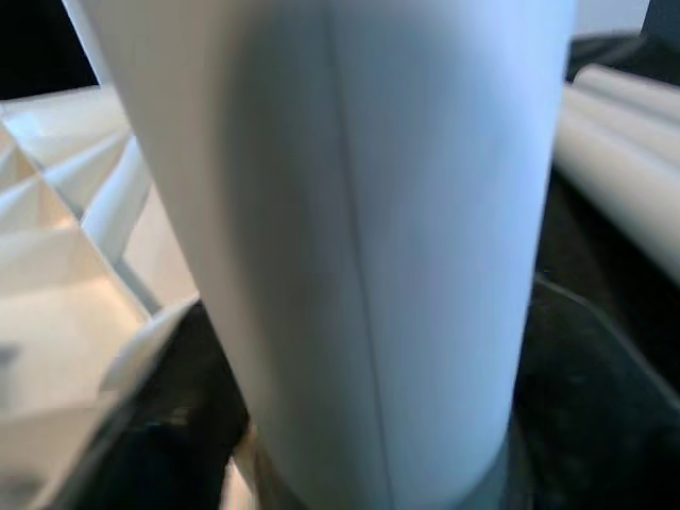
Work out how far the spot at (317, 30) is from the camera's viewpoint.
Approximately 40 millimeters.
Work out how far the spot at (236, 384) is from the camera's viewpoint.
Approximately 64 millimeters.
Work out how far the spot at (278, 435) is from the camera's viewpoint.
Approximately 59 millimeters.
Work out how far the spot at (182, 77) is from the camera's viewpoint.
Approximately 45 millimeters.
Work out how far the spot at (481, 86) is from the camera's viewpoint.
Approximately 45 millimeters.
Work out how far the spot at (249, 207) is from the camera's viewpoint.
Approximately 49 millimeters.
